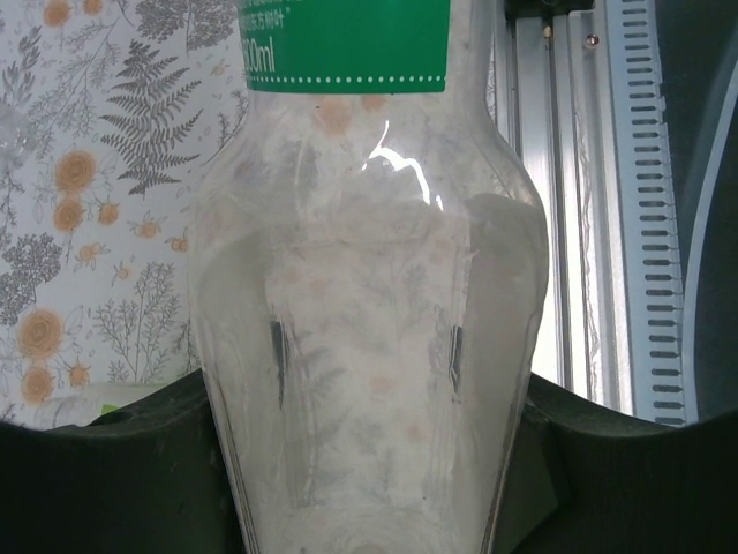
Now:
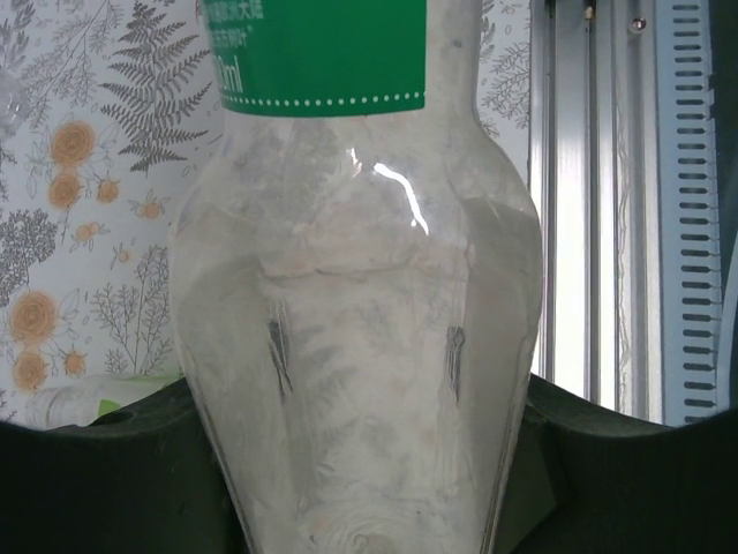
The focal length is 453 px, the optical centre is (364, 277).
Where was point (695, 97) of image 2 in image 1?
[648, 104]
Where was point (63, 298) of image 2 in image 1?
[68, 315]
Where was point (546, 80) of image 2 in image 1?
[510, 94]
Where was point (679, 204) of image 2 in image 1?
[639, 203]
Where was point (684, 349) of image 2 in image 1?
[651, 339]
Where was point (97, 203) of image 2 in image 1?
[98, 225]
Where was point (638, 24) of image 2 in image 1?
[591, 41]
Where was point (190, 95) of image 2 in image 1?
[183, 122]
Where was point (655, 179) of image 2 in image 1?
[615, 181]
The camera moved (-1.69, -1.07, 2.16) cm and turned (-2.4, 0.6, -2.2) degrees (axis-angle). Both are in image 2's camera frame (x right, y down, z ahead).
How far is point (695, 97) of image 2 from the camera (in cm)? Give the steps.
Match in image 1: (648, 104)
Lens distortion: small
Without the rotation = (648, 104) rotated by (2.4, -0.6, 2.2) degrees = (653, 94)
Disparity in x = 653 - 695 = -42 px
Pixels from centre = 653 - 364 = 289 px
Depth = (focal length * move right - pixels from centre * move ahead) / disparity = (453 * (-1.69) - 289 * 2.16) / (-42) = (-765.57 - 624.24) / (-42) = -1389.81 / (-42) = 33.1 cm
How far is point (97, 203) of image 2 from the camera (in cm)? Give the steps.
Match in image 1: (98, 225)
Lens distortion: small
Without the rotation = (98, 225) rotated by (2.4, -0.6, 2.2) degrees = (92, 195)
Disparity in y = 195 - 203 = -8 px, too small to triangulate
Depth ~ 36.6 cm
